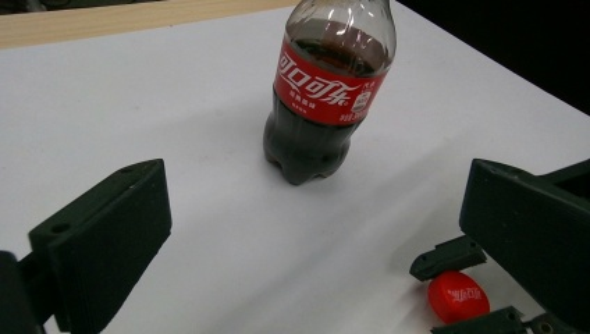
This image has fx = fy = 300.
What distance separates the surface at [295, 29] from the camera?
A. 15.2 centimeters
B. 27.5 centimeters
A
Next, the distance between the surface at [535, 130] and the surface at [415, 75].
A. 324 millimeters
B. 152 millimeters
B
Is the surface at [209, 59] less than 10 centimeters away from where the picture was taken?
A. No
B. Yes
A
